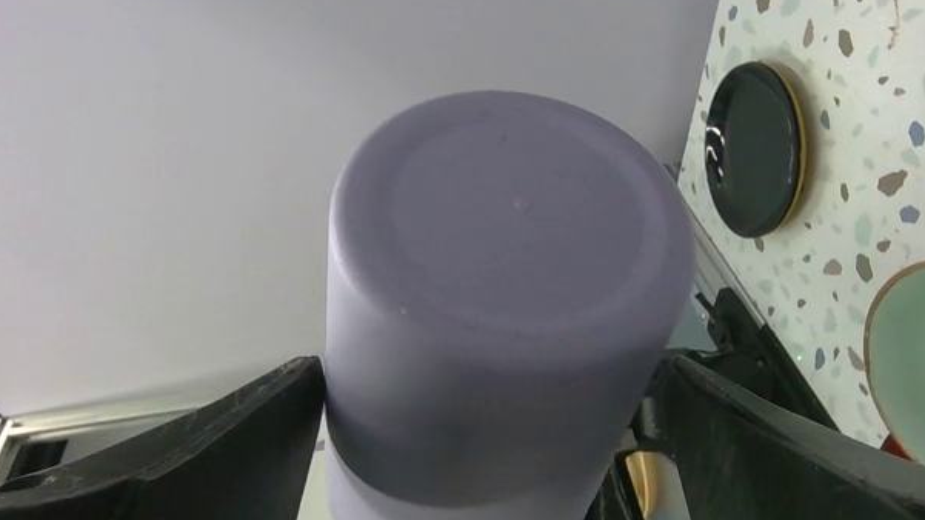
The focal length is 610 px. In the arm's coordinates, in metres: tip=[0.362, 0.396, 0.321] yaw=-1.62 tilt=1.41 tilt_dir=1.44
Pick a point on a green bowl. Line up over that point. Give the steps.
Green bowl: pixel (921, 331)
Where the gripper would land: right of the image
Error right in the image ~ -0.090 m
Error up in the image ~ -0.143 m
Image right, in the arm's axes = (cos(yaw), sin(yaw)) = (cos(-1.62), sin(-1.62)) = (-0.049, -0.999)
Image up, in the arm's axes = (-sin(yaw), cos(yaw)) = (0.999, -0.049)
Move = error right * image right + error up * image up = -0.090 * (-0.049, -0.999) + (-0.143) * (0.999, -0.049) = (-0.138, 0.097) m
Goal = tip + move = (0.362, 0.396) + (-0.138, 0.097) = (0.224, 0.493) m
Length of the move = sqrt((-0.138)**2 + 0.097**2) = 0.169 m
Already lined up (within 0.02 m)? 0.169 >= 0.02, so no
